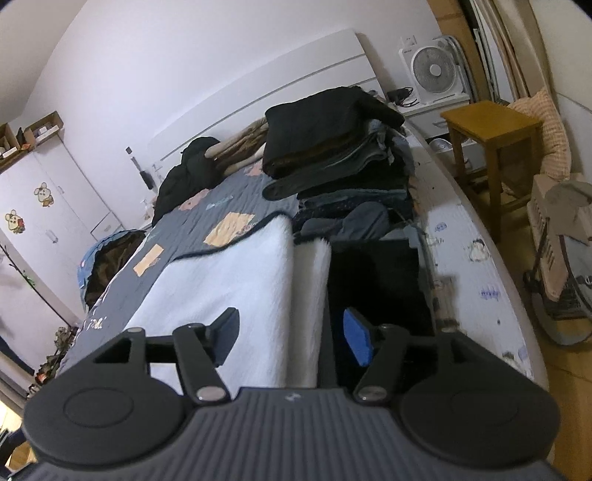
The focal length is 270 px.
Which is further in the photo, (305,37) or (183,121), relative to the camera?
(183,121)

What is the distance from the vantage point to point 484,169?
980 millimetres

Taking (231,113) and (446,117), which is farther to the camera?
(231,113)

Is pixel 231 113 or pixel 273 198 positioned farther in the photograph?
pixel 231 113

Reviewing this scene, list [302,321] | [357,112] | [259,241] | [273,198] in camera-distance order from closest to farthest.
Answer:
1. [302,321]
2. [259,241]
3. [357,112]
4. [273,198]

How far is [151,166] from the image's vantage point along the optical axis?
6.679 ft

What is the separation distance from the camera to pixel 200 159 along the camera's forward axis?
4.939ft

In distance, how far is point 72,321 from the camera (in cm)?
193.4

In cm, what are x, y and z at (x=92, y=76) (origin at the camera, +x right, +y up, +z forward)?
(-170.8, 146.3, 151.9)

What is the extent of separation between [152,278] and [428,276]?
993 millimetres

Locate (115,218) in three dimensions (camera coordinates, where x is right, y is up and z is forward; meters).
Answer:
(-1.905, 0.319, 2.508)

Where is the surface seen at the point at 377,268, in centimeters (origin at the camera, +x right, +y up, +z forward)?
(12.3, -2.9, 38.3)

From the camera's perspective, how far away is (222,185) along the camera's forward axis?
1.478m

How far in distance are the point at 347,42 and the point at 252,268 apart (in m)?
1.615

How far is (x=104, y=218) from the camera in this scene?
238.1 centimetres

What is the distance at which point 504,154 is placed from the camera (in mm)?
805

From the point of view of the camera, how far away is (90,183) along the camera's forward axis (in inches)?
89.04

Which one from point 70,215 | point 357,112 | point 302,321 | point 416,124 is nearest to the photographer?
point 302,321

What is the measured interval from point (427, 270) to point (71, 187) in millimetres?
3011

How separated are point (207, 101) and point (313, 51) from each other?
776 millimetres

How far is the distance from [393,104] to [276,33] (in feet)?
2.745

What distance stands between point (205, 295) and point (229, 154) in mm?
1416

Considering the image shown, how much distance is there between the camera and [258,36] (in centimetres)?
132.8
